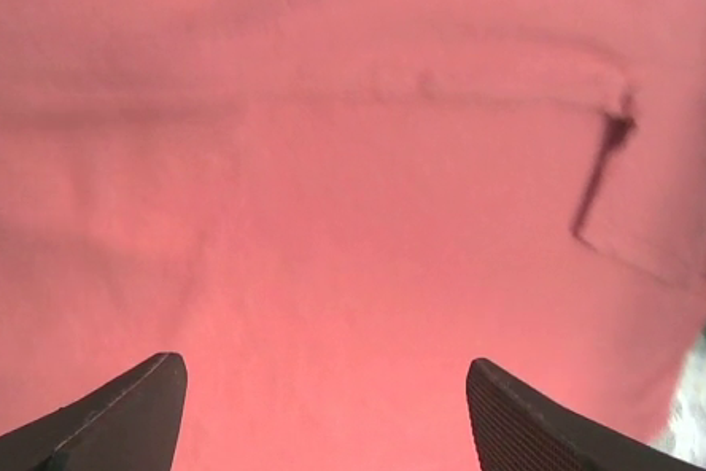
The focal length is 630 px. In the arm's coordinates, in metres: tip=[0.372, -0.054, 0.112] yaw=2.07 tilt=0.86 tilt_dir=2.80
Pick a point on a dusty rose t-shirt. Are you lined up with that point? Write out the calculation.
Dusty rose t-shirt: pixel (283, 144)
Going straight down, the gripper lands at: (147, 273)
Gap right in the image ≈ 0.058 m
Gap up in the image ≈ 0.040 m
Image right, in the arm's axes = (cos(yaw), sin(yaw)) = (cos(2.07), sin(2.07)) = (-0.479, 0.878)
Image up, in the arm's axes = (-sin(yaw), cos(yaw)) = (-0.878, -0.479)
Move = gap right · image right + gap up · image up = 0.058 · (-0.479, 0.878) + 0.040 · (-0.878, -0.479) = (-0.063, 0.032) m
Target = tip + move = (0.372, -0.054) + (-0.063, 0.032) = (0.309, -0.022) m
Distance to move = √((-0.063)² + 0.032²) = 0.071 m
Lined up (within 0.02 m)? 0.071 ≥ 0.02, so no
